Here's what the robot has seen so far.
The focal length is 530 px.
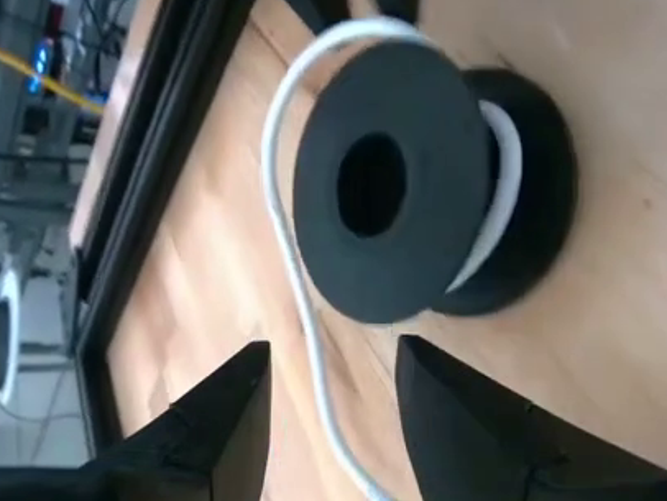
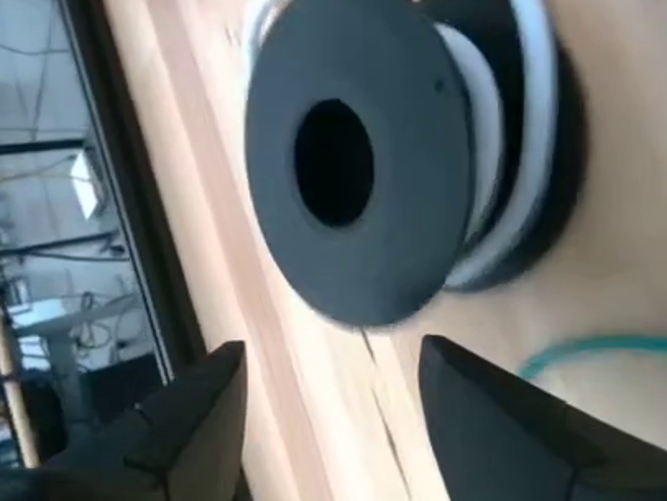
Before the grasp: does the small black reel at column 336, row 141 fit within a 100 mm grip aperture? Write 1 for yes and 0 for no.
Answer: 1
